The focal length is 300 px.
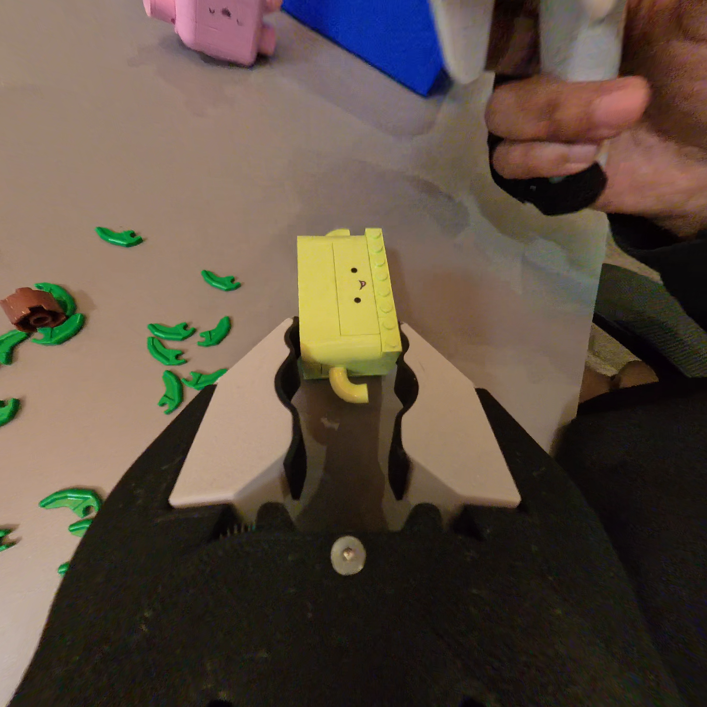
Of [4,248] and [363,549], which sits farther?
[4,248]

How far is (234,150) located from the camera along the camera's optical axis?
0.596ft

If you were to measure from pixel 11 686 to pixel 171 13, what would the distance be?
312 millimetres

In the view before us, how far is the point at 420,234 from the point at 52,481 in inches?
8.92

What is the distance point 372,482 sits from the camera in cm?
14.6

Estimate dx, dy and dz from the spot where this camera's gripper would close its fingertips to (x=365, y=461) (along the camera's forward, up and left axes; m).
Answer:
(-0.005, -0.069, -0.006)

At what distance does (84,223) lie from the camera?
0.473 feet

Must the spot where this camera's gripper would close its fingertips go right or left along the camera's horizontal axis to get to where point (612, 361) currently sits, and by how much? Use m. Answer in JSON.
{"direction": "right", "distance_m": 0.293}

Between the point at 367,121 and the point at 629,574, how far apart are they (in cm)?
30.1

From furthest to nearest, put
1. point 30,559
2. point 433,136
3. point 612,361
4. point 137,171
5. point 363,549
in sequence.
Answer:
point 612,361 → point 433,136 → point 137,171 → point 30,559 → point 363,549

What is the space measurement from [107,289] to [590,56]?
0.722 feet

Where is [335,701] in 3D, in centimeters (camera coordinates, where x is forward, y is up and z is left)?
(3.7, -4.3, 0.2)

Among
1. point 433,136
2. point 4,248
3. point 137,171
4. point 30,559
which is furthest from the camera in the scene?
point 433,136

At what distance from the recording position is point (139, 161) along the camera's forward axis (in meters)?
0.162

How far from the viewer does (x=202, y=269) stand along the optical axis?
0.154 metres

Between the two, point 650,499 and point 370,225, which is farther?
point 370,225

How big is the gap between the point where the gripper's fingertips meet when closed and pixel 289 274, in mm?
49

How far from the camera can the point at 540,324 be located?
21.0 cm

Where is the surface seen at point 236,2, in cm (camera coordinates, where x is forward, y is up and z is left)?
(17.1, 20.2, 6.7)

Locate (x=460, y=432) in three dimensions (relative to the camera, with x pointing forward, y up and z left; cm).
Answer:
(7.8, -2.1, -2.8)

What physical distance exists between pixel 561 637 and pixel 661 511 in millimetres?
138

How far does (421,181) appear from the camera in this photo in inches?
8.67

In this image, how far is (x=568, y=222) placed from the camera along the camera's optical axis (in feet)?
0.839

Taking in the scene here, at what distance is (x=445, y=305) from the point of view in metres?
0.192

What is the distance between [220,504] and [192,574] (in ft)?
0.049

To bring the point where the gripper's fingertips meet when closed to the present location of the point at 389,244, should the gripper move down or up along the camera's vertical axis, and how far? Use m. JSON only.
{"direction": "up", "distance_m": 0.057}

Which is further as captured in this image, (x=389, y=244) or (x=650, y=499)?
(x=389, y=244)
